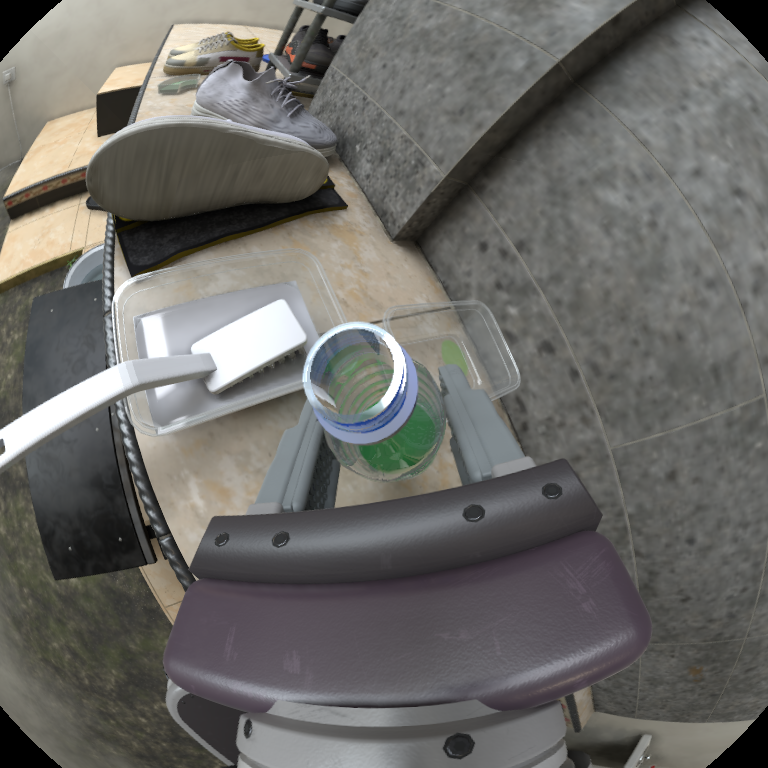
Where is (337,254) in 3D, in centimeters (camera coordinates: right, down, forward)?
(-5.6, -15.6, 33.9)

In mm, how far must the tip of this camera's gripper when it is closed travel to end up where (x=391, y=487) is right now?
150

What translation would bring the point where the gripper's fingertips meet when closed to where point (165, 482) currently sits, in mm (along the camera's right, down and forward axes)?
(-169, 66, 27)

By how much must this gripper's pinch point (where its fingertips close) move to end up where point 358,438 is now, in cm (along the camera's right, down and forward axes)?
(-0.8, 0.5, -7.4)

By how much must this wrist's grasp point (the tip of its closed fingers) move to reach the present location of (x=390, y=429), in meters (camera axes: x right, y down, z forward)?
(0.000, 0.002, -0.074)

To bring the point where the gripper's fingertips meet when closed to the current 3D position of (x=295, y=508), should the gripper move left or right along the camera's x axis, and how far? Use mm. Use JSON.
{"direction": "left", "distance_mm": 28}

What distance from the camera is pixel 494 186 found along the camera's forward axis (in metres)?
0.29

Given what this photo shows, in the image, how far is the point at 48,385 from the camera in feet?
0.96

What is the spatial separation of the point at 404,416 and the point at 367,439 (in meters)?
0.01

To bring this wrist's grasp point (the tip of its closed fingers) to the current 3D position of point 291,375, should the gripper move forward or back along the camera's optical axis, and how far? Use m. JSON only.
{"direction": "forward", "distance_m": 0.080}

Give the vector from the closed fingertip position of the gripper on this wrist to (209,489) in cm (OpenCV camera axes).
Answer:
(-13.7, 7.2, 4.4)

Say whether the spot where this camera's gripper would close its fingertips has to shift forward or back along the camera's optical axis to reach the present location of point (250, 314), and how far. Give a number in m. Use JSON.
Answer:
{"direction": "forward", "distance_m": 0.058}

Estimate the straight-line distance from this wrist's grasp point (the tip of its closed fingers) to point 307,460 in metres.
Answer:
0.06

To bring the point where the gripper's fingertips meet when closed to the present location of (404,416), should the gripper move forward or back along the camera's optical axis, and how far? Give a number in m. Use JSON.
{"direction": "back", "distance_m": 0.074}

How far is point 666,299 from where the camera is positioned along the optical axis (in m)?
0.19

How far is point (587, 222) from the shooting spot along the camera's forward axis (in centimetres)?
22.9

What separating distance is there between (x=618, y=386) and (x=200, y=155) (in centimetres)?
48.3

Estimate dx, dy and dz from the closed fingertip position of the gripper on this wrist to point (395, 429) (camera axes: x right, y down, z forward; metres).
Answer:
(0.001, 0.002, -0.074)

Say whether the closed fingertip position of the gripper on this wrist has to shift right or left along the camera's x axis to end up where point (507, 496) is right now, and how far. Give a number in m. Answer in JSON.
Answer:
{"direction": "right", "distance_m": 0.025}
